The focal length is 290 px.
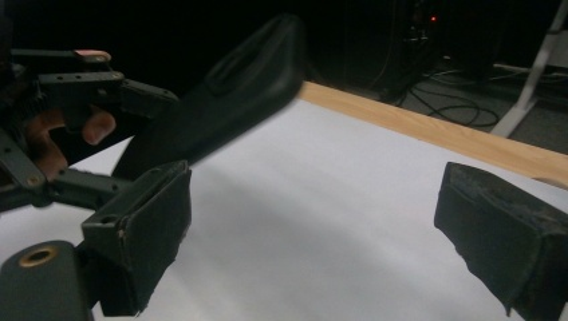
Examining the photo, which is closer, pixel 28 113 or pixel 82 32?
pixel 28 113

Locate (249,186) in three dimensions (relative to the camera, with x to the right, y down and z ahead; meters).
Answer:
(-0.044, 0.035, 0.381)

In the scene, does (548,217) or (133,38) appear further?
(133,38)

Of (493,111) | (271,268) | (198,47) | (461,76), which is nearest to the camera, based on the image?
(271,268)

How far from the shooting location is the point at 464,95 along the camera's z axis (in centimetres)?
165.8

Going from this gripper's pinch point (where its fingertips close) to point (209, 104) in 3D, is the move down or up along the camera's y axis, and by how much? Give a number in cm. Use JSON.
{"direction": "up", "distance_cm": 3.6}

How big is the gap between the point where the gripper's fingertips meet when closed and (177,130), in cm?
9.3

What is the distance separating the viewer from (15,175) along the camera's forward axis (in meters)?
0.142

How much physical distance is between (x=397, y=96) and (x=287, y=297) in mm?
1674

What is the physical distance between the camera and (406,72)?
66.58 inches

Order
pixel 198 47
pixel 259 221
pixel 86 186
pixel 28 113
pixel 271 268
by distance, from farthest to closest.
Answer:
1. pixel 198 47
2. pixel 259 221
3. pixel 271 268
4. pixel 28 113
5. pixel 86 186

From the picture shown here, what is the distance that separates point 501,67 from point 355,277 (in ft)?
6.931

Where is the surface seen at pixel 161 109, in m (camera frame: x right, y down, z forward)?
(-0.091, -0.038, 0.217)

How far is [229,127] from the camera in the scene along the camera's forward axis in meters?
0.130

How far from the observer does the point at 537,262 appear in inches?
2.39

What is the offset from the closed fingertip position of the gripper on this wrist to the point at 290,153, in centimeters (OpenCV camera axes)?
(0.1, -1.6, 31.4)

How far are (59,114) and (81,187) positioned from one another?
0.094 metres

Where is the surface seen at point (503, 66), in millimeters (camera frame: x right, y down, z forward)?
(1353, -577, 1780)

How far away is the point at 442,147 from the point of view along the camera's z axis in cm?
39.2

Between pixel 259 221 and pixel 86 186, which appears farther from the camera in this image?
pixel 259 221

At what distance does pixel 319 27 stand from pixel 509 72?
4.041 ft

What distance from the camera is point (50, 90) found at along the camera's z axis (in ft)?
0.603

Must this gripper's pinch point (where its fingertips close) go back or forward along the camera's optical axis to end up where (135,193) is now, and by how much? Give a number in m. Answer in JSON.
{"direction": "back", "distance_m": 0.040}

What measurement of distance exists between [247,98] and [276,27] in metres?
0.051

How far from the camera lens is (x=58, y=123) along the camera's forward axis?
8.38 inches

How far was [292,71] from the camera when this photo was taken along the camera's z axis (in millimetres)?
115

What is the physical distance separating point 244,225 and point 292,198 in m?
0.066
